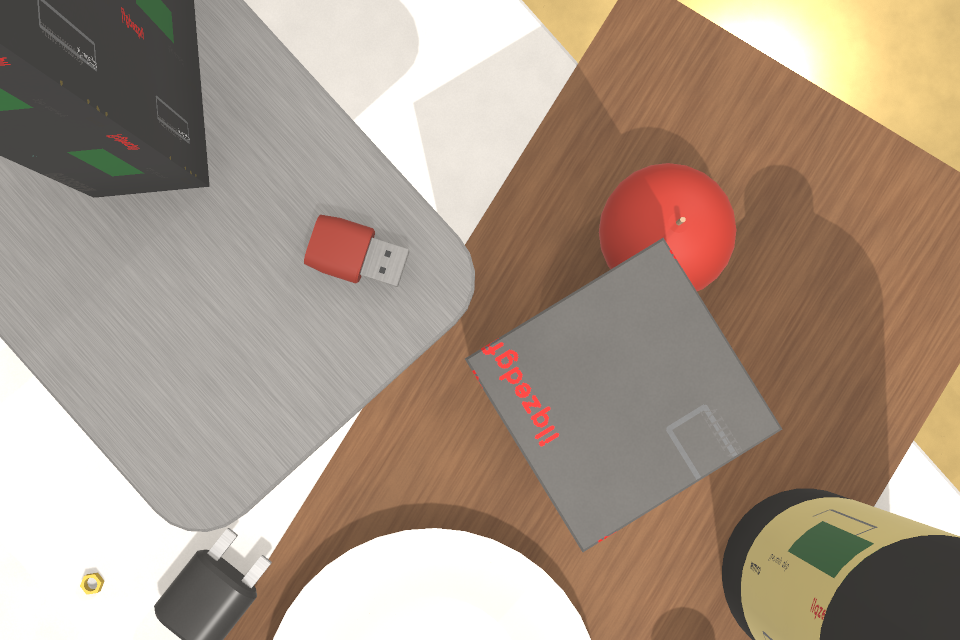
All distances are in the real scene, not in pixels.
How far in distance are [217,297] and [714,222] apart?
256 millimetres

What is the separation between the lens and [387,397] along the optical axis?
1.790 feet

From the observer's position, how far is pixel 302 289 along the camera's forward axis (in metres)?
0.327

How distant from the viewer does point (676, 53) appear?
21.83 inches

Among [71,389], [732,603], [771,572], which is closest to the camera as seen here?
[71,389]

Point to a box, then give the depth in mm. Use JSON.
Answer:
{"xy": [623, 394], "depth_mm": 336}

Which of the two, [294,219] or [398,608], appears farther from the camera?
[398,608]

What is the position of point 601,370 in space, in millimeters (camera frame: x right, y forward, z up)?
(39, 336, -16)

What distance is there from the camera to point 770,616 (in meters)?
0.450

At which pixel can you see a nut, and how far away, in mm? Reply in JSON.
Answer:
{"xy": [87, 587], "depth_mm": 540}

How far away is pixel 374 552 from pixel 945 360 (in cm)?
31.0

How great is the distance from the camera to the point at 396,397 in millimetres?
546

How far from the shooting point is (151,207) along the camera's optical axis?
32.9cm

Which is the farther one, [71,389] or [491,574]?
[491,574]

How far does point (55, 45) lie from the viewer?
0.692ft

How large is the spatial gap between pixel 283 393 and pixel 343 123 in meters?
0.086

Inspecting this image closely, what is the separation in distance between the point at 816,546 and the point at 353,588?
0.227 metres

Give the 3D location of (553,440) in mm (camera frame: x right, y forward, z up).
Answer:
(23, 335, -38)

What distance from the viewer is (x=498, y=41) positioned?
556 millimetres
